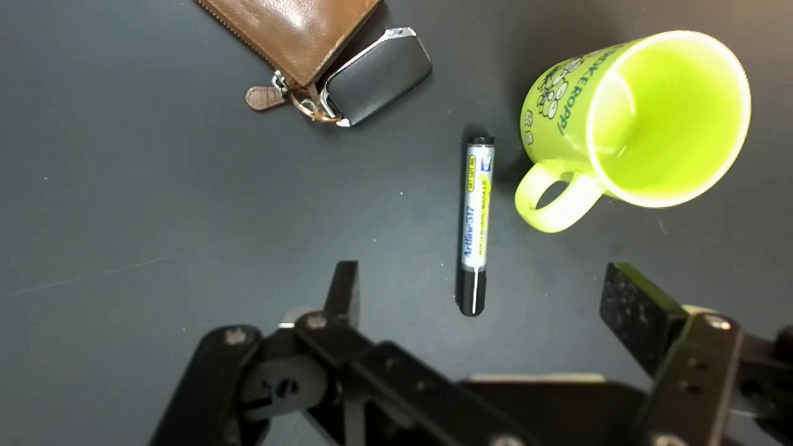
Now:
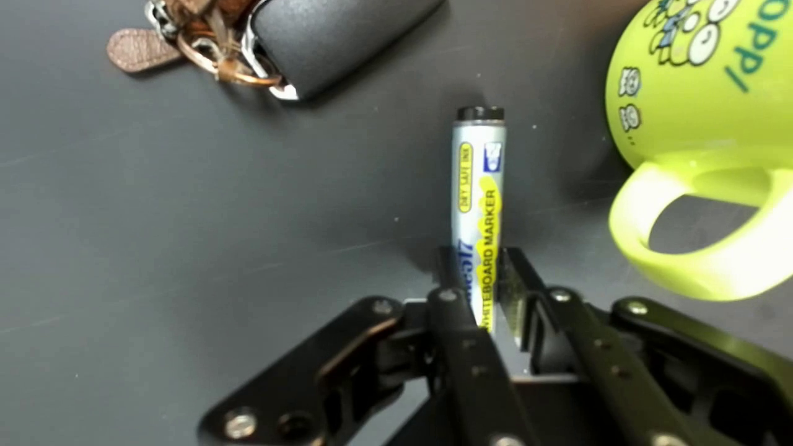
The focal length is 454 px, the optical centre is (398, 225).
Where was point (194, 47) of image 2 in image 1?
[302, 103]
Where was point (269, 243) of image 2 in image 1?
[329, 205]
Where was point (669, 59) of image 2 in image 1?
[542, 112]
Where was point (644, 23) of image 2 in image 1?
[537, 87]
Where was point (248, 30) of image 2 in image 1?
[324, 89]
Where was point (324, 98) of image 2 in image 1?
[362, 124]
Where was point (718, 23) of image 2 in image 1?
[557, 101]
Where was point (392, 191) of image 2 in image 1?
[399, 176]
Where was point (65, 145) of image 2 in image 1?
[218, 149]
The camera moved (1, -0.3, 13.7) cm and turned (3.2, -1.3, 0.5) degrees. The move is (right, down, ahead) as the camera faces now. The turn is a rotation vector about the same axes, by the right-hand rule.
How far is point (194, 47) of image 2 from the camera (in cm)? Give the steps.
In image 1: (302, 103)
Lens distortion: small
Without the rotation = (302, 103) rotated by (-3.2, 1.3, -0.5) degrees = (313, 131)
Shift in x = 313 - 194 = 119 px
Pixels from centre = 313 - 398 = -85 px
Depth = (focal length * move right - pixels from centre * move ahead) / shift = (454 * 1 - (-85) * 13.7) / 119 = (454 - (-1164.5)) / 119 = 1618.5 / 119 = 13.6 cm
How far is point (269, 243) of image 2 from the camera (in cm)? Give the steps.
In image 1: (329, 205)
Lens distortion: small
Without the rotation = (329, 205) rotated by (-3.2, 1.3, -0.5) degrees = (340, 231)
Shift in x = 340 - 269 = 71 px
Pixels from centre = 340 - 398 = -58 px
Depth = (focal length * move right - pixels from centre * move ahead) / shift = (454 * 1 - (-58) * 13.7) / 71 = (454 - (-794.6)) / 71 = 1248.6 / 71 = 17.6 cm
